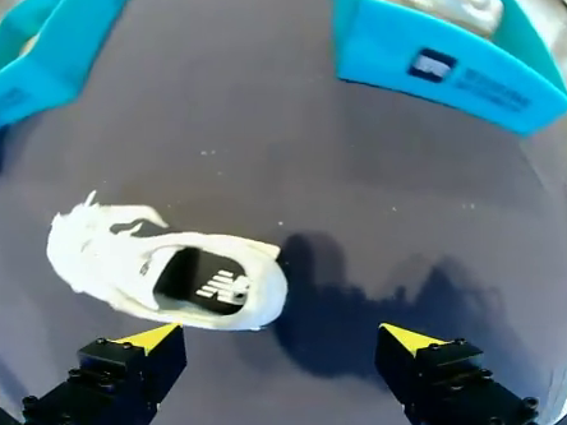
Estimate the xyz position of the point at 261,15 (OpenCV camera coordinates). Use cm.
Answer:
(-3.4, -31.4, 34.3)

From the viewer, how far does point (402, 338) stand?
85 millimetres

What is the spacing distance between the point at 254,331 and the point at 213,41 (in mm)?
396

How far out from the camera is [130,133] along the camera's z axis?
1.000ft

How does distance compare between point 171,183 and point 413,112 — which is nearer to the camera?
point 171,183

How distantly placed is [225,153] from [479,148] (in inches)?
14.15

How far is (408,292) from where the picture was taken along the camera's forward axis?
0.280 m

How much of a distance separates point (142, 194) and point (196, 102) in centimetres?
13.4

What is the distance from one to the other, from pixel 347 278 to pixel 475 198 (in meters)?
0.217

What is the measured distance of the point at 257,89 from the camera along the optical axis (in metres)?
0.317

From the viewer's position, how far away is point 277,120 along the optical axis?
1.017 feet

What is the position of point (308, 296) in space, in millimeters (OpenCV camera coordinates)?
(27, 90, 278)

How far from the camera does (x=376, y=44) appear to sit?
0.245 metres

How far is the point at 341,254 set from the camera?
28.6 cm

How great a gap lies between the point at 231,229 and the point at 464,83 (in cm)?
35.1

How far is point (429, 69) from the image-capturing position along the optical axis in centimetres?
26.3

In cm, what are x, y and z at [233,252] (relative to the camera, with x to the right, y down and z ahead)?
(-3.8, 3.0, 19.9)

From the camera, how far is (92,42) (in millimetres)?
310

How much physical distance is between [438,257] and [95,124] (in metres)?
0.499

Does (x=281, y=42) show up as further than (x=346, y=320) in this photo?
Yes

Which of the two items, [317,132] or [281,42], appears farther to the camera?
[281,42]
